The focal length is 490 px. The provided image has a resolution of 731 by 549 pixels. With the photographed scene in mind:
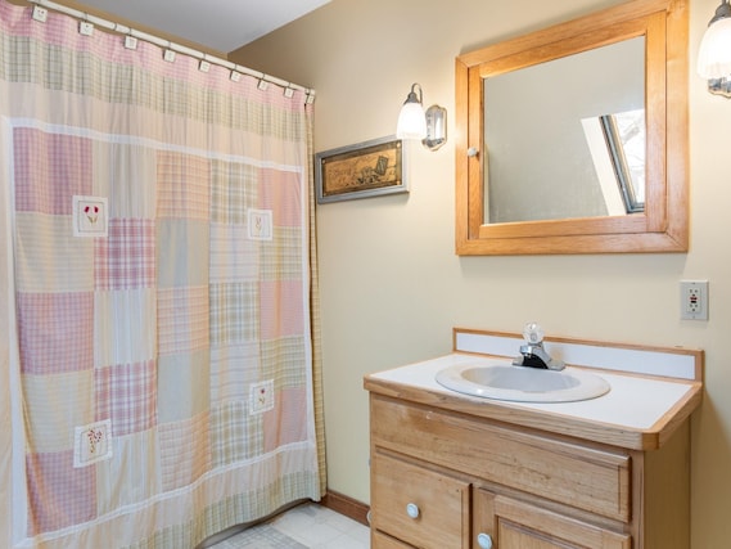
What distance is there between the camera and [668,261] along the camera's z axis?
4.74 feet

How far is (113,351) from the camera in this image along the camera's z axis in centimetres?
173

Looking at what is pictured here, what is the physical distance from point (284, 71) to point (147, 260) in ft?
4.28

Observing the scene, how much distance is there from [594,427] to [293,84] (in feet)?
6.86

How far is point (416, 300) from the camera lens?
204 centimetres

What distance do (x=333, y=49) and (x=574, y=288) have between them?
154cm

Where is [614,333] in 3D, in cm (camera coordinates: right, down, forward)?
(77, 18, 154)

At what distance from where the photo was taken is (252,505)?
2.15 meters

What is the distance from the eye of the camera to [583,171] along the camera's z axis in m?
1.60

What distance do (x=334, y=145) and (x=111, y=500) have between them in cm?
170

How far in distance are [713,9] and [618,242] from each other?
0.66m

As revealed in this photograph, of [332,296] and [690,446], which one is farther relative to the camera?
[332,296]

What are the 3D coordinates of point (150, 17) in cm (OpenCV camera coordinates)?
(-105, -126, 240)

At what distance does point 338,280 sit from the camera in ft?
7.66

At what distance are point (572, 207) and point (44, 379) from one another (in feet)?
5.86

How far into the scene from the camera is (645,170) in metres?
1.47

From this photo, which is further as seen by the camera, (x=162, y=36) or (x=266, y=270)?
(x=162, y=36)

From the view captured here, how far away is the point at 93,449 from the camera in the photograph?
1.67 m

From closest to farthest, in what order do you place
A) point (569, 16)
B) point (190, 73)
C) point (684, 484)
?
point (684, 484), point (569, 16), point (190, 73)

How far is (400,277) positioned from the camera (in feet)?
6.85

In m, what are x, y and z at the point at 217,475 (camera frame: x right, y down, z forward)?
(-0.62, 0.83, 2.04)

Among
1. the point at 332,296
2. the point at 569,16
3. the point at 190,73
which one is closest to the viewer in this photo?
the point at 569,16

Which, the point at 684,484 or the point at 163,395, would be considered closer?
the point at 684,484
